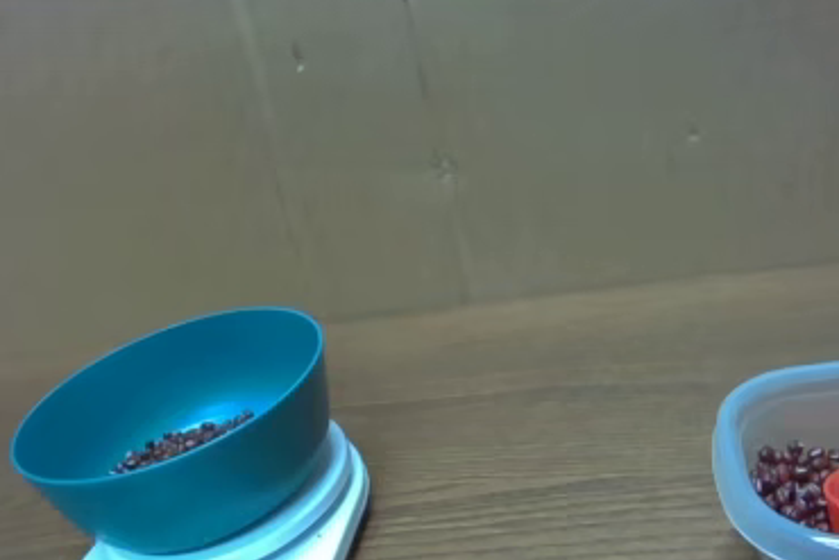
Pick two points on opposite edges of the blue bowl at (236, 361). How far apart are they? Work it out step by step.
Real span ≈ 13.7 cm
Edge pixels: (52, 503), (322, 368)
Span in pixels = √((322 − 52)² + (503 − 368)²) = 302 px
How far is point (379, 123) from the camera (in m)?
0.595
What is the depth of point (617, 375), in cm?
48.8
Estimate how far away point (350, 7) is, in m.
0.558
